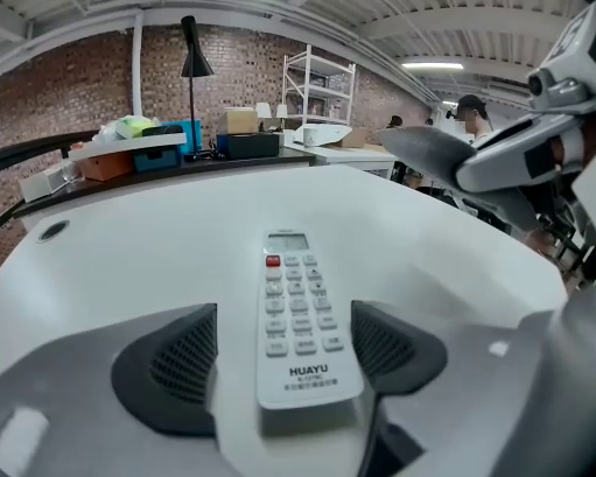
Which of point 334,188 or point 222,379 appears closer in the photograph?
point 222,379

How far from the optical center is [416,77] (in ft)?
9.930

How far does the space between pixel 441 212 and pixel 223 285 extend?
37.5 centimetres

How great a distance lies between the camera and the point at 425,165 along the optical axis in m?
0.118

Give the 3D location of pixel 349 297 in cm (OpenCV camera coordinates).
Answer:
(3.8, 4.4, 12.6)

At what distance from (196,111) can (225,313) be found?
2724 millimetres

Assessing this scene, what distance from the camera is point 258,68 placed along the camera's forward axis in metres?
1.827

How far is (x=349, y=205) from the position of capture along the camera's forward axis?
0.270 m

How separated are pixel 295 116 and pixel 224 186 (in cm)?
252.2

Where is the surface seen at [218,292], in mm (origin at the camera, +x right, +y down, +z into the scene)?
(-57, 40, 120)

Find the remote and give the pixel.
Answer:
(300, 320)

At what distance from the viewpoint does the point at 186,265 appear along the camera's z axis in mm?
137

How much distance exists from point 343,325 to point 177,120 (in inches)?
107.98

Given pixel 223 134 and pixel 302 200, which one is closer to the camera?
pixel 302 200

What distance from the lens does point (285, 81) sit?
205.5cm

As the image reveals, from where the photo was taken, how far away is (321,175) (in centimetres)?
40.3

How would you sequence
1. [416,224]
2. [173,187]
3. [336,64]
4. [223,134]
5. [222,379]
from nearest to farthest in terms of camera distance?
[222,379]
[416,224]
[173,187]
[223,134]
[336,64]

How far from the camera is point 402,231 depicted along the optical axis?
0.707 ft
